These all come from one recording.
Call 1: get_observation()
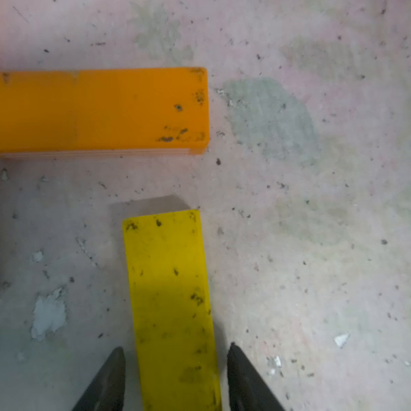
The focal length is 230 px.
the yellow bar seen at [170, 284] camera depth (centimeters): 8.3
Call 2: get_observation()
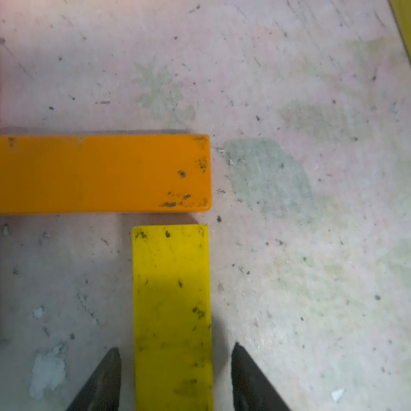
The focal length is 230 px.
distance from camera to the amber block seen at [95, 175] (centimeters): 8.6
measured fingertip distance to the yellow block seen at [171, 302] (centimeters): 2.5
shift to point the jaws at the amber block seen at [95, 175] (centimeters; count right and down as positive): [-3.0, -6.3]
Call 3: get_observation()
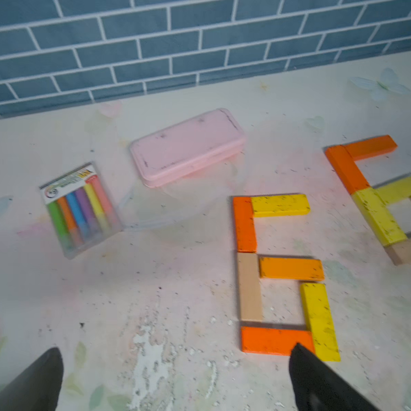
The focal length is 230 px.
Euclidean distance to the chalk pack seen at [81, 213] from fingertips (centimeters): 32.9
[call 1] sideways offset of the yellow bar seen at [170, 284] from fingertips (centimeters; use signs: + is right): -0.2
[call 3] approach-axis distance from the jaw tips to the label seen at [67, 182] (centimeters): 32.8
